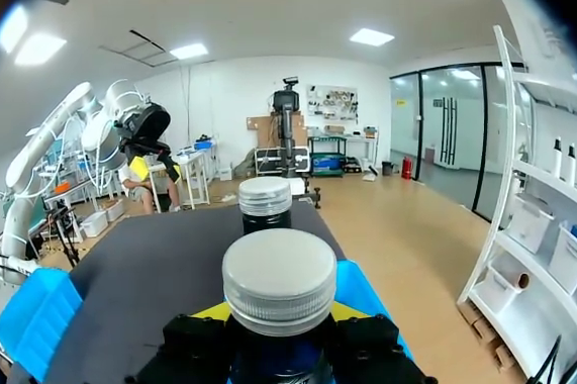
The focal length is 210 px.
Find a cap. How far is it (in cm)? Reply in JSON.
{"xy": [278, 271], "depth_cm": 7.5}
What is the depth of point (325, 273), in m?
0.076
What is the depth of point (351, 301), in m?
0.269
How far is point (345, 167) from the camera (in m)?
4.090
